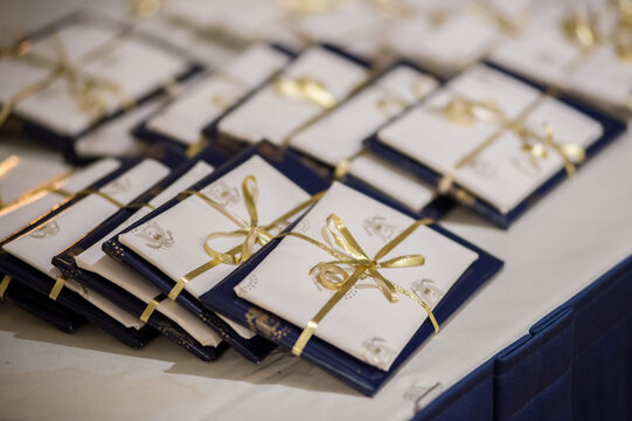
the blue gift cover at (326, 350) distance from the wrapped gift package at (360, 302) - 37 mm
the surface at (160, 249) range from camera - 677 mm
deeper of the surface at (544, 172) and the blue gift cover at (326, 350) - the surface at (544, 172)
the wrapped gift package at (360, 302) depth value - 670 mm
